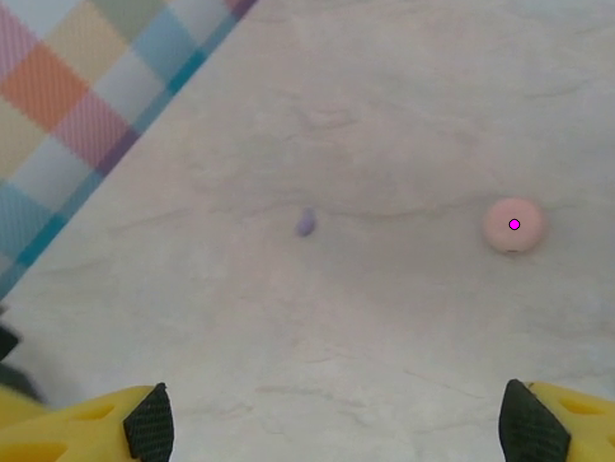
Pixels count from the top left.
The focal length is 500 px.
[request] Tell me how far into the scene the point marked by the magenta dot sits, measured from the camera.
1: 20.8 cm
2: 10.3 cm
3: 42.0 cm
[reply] 3
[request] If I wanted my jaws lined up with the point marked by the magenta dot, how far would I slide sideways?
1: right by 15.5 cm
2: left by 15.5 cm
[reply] 1
